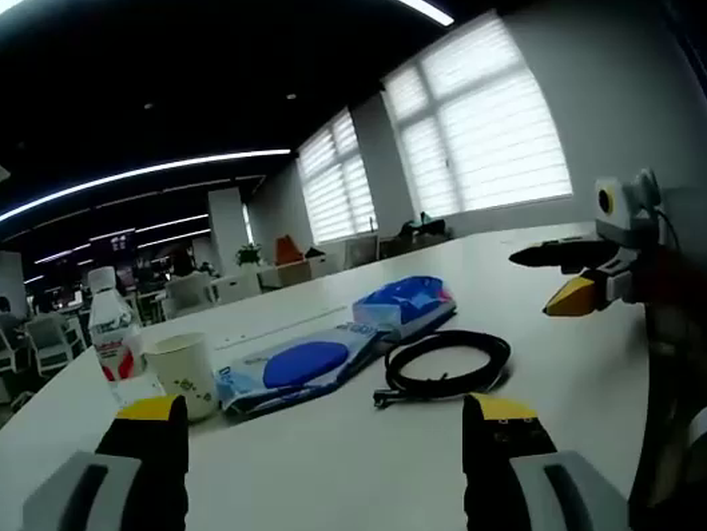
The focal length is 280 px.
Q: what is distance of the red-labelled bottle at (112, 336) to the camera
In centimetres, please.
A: It's about 19.3 cm away.
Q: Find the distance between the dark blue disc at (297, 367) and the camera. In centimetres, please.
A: About 31.7 cm.
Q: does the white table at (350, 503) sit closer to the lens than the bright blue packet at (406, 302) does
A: Yes
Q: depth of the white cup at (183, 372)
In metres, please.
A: The camera is 0.225 m from the white cup at (183, 372).
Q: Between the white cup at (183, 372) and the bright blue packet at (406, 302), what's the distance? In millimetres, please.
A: 285 mm or so.
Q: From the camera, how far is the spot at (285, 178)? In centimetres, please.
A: About 573.3 cm.
